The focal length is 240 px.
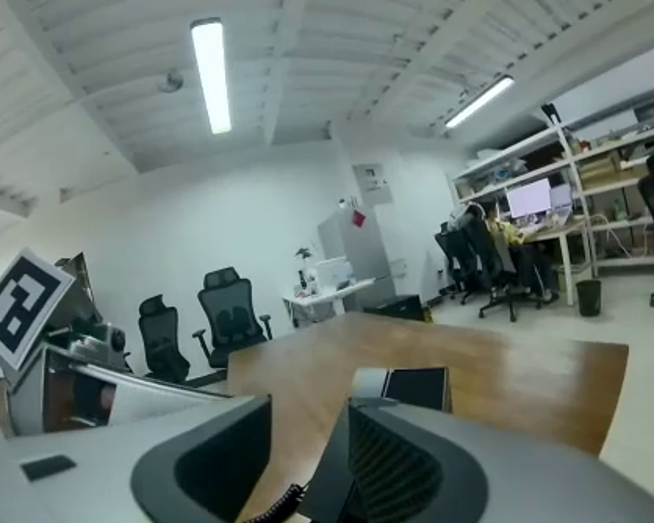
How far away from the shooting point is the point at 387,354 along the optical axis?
51.4cm

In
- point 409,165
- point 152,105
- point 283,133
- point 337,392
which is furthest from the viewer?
point 409,165

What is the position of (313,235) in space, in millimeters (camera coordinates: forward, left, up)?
(2828, 158, 313)

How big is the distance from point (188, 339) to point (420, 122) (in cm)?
457.0

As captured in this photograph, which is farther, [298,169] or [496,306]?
[298,169]

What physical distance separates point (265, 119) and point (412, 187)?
2.147 m

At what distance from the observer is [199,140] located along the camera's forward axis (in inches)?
96.03

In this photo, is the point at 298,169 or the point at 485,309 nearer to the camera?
the point at 485,309

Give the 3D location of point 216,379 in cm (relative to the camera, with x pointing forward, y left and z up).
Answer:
(224.1, 121.4, -129.9)

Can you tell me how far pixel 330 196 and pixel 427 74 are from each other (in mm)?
1817

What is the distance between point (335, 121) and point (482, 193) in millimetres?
2341

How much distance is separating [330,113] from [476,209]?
207.9cm

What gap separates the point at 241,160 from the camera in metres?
2.669

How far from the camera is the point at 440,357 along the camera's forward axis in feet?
1.410

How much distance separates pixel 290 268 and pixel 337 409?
7.870ft

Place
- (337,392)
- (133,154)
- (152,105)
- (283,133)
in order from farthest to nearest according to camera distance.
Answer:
(283,133) → (133,154) → (152,105) → (337,392)

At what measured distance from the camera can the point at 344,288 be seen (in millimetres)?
1797

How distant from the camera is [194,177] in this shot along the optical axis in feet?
8.083

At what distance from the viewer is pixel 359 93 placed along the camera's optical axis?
2.514 metres

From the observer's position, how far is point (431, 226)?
3.291 m

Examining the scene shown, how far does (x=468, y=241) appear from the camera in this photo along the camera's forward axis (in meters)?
2.494

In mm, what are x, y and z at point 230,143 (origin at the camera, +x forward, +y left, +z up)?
(2651, 1170, 1490)

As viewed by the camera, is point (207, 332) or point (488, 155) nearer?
point (207, 332)
